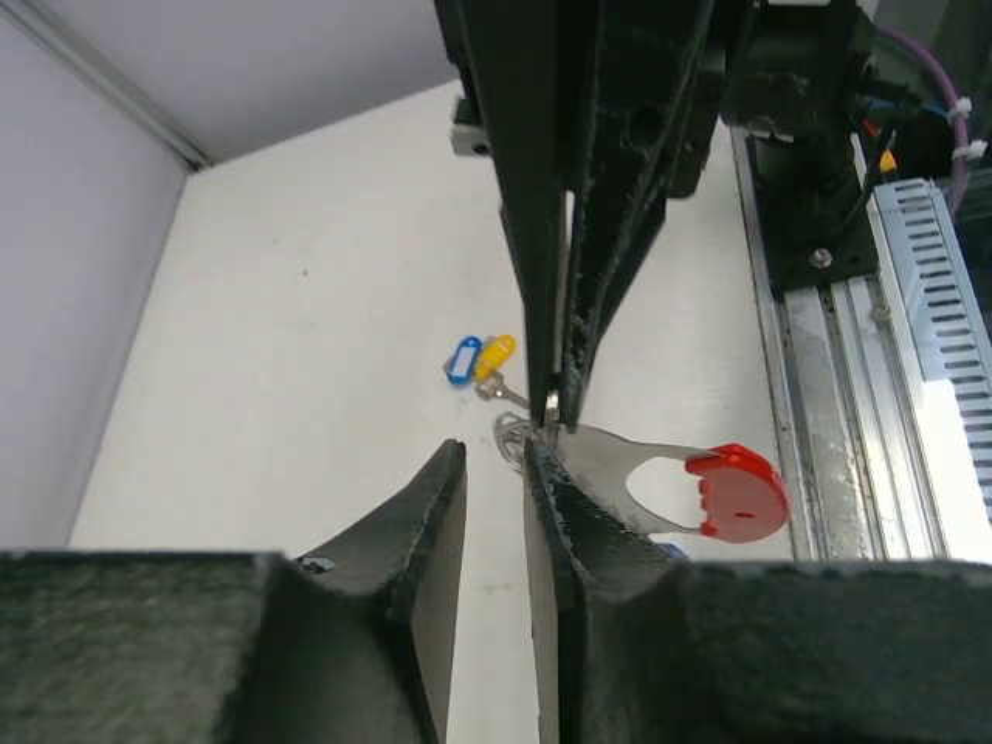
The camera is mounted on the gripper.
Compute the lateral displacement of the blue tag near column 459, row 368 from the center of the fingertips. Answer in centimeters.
left 3.5 centimeters
